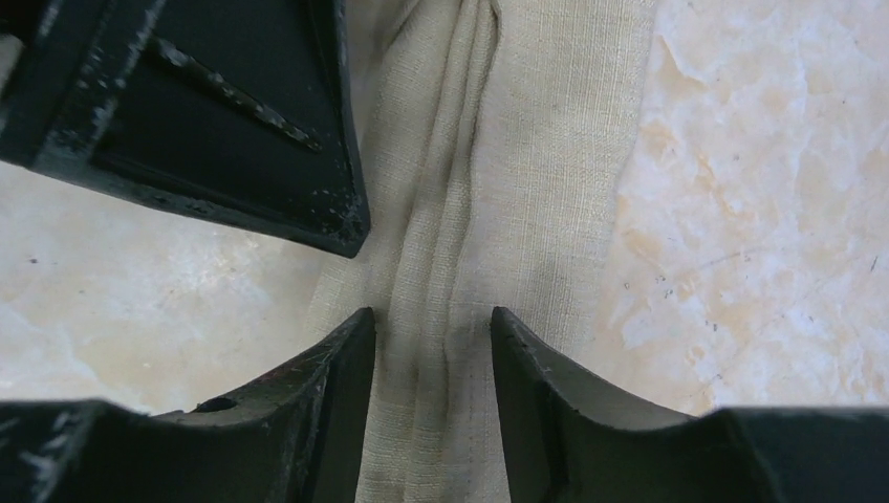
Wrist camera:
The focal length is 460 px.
what sideways move puts the gripper in line with the beige napkin at x=498, y=83?
A. left 2.2 centimetres B. right 2.2 centimetres
Answer: B. right 2.2 centimetres
Compute the distance along the gripper's forward axis from the finger tips to the beige napkin at x=498, y=83.
A. 4.0 centimetres B. 6.3 centimetres C. 1.6 centimetres D. 2.5 centimetres
Answer: B. 6.3 centimetres
